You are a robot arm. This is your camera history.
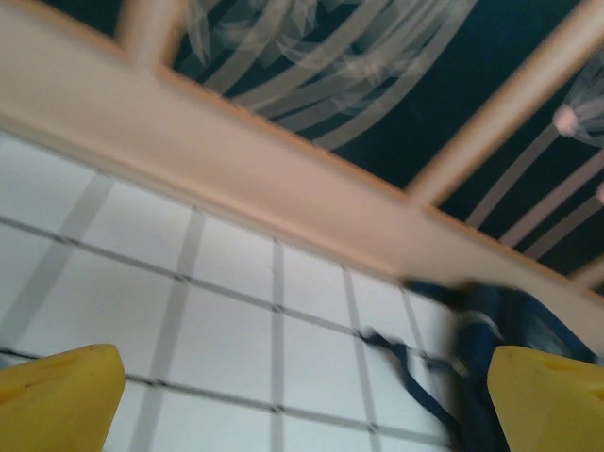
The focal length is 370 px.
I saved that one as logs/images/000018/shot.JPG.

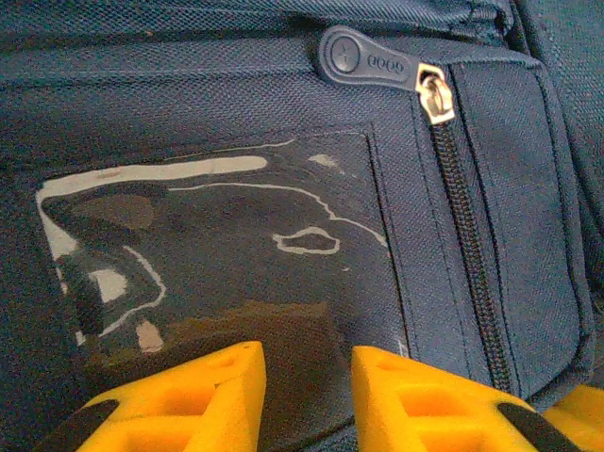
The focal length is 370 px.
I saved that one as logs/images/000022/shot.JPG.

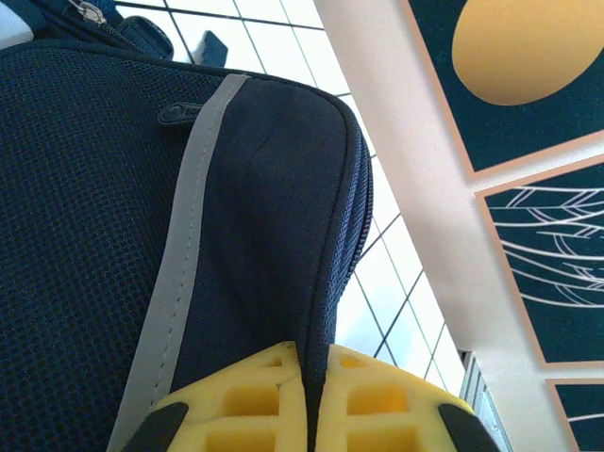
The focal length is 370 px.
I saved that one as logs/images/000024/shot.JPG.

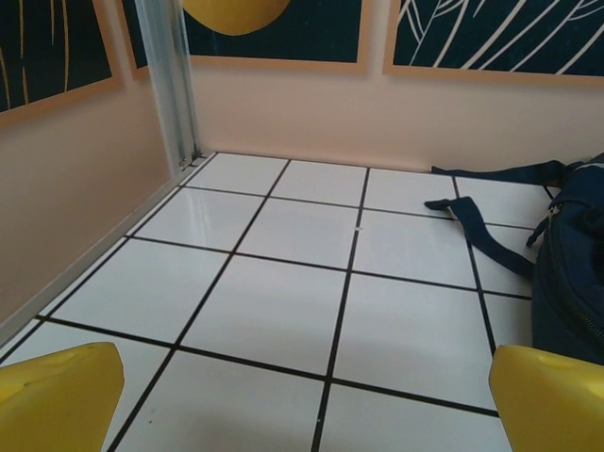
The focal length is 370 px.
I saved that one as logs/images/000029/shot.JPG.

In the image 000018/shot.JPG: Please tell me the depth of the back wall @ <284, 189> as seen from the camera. 44.6 centimeters, roughly.
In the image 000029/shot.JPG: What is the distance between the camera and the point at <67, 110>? The camera is 34.1 centimeters from the point at <67, 110>.
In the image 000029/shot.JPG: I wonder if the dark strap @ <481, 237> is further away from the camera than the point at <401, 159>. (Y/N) N
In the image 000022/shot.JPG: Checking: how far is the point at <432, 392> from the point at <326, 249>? It comes to 5.3 centimeters.
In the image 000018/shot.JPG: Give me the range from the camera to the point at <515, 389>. The camera is 8.4 centimeters from the point at <515, 389>.
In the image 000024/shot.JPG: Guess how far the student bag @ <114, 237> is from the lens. Close to 12.4 centimeters.
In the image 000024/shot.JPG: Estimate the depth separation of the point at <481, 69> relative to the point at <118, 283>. My estimate is 41.1 centimeters.
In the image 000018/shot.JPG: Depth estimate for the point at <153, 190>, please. Approximately 39.9 centimeters.
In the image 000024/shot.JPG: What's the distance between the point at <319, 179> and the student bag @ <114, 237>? Straight line: 7.2 centimeters.
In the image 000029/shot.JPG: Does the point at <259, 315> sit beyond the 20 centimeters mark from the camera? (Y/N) Y
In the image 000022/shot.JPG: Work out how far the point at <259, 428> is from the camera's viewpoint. 10.3 centimeters.
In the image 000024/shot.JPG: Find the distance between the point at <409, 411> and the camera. I'd say 6.2 centimeters.
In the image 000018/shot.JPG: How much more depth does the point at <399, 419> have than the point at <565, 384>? 29.3 centimeters farther.
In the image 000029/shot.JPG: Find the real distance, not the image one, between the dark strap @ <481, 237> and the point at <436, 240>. They're about 3.9 centimeters apart.
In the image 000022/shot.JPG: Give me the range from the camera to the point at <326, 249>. About 11.5 centimeters.
